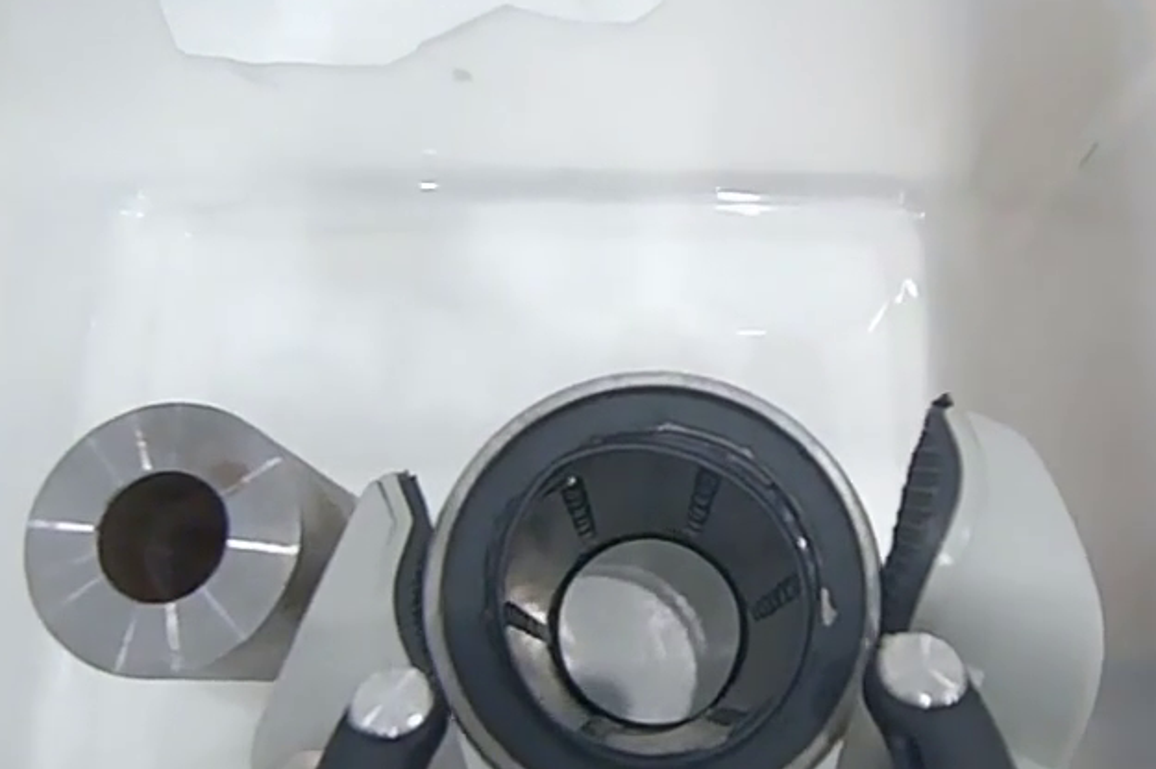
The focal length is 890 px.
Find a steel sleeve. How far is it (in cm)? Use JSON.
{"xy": [165, 542], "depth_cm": 12.4}
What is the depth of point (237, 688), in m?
0.17
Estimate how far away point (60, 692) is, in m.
0.16
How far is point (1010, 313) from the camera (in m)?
0.16
